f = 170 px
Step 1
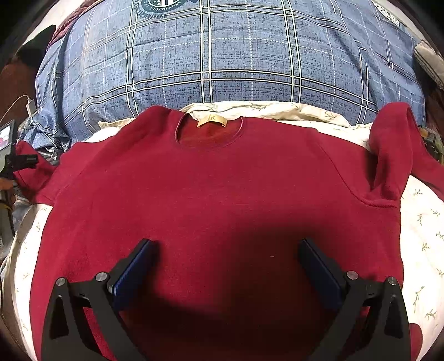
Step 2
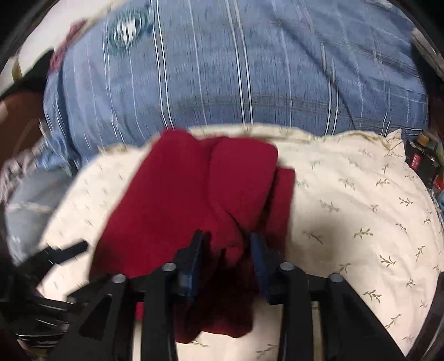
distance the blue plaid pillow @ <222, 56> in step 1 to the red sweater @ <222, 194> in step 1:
24.9 cm
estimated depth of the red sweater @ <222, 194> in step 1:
14.2 cm
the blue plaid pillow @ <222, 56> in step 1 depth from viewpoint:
22.8 cm
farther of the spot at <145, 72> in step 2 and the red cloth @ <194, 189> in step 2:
The spot at <145, 72> in step 2
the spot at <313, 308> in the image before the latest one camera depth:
7.8 cm
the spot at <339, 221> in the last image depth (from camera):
16.0 cm
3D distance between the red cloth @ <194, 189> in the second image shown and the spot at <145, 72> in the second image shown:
29.4 cm
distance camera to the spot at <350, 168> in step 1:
14.9 cm
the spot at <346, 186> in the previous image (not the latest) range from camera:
13.2 cm
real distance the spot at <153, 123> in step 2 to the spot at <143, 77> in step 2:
10.7 cm
